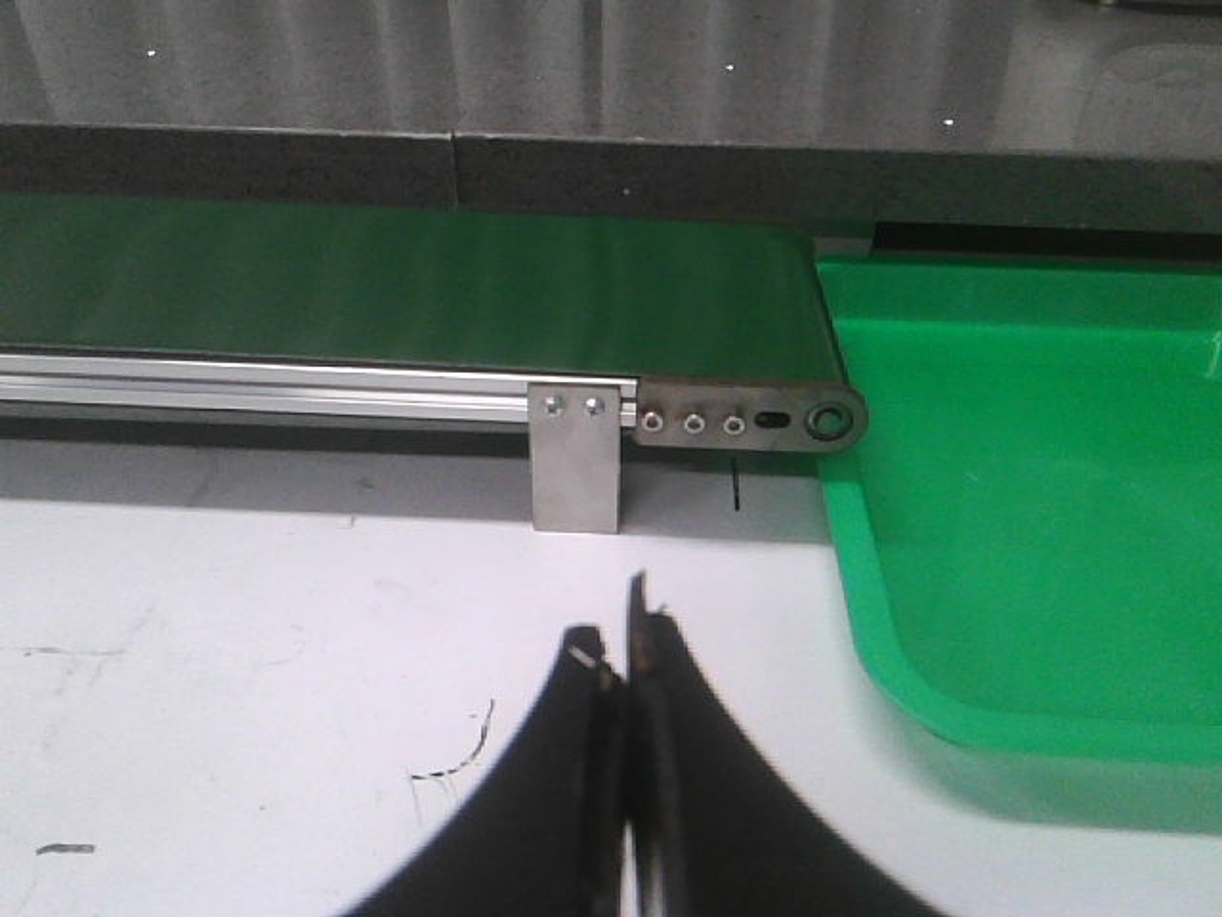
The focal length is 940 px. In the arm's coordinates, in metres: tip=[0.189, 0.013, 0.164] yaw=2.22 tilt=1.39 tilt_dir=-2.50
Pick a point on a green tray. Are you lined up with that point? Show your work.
Green tray: at (1032, 537)
Spot straight below the gripper: below the picture
Offset right in the picture ~ 0.159 m
Offset up in the picture ~ 0.212 m
Picture right, in the arm's axes = (cos(yaw), sin(yaw)) = (cos(2.22), sin(2.22)) = (-0.605, 0.797)
Picture up, in the arm's axes = (-sin(yaw), cos(yaw)) = (-0.797, -0.605)
Move = offset right * picture right + offset up * picture up = 0.159 * (-0.605, 0.797) + 0.212 * (-0.797, -0.605) = (-0.265, -0.002) m
Target = tip + move = (0.189, 0.013) + (-0.265, -0.002) = (-0.076, 0.011) m
Length of the move = sqrt((-0.265)**2 + (-0.002)**2) = 0.265 m
Lined up (within 0.02 m)? 0.265 >= 0.02, so no
